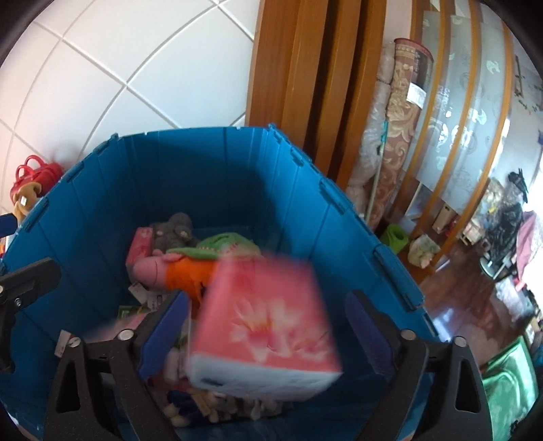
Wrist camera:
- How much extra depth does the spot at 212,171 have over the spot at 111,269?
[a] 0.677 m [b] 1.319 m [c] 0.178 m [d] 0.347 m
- [c]
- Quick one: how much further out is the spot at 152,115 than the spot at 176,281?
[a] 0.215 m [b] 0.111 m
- [a]
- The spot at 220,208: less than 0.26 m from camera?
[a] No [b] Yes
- [a]
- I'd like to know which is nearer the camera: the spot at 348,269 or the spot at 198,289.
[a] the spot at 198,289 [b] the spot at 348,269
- [b]
